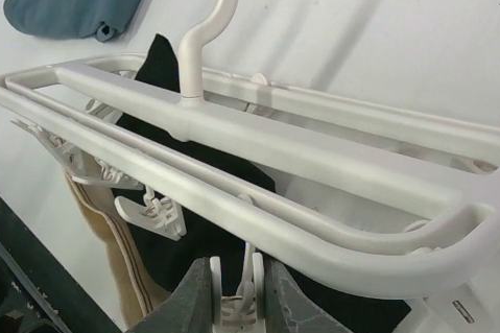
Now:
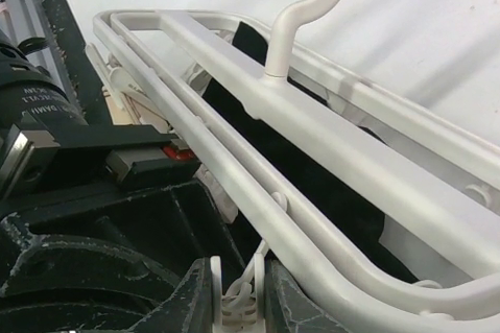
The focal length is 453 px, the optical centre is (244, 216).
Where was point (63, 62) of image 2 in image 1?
out of view
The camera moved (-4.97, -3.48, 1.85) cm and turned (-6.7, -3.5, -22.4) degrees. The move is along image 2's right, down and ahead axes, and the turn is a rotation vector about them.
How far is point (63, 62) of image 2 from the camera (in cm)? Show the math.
Match in image 1: out of view, so can't triangulate
Estimated depth ~ 51.5 cm
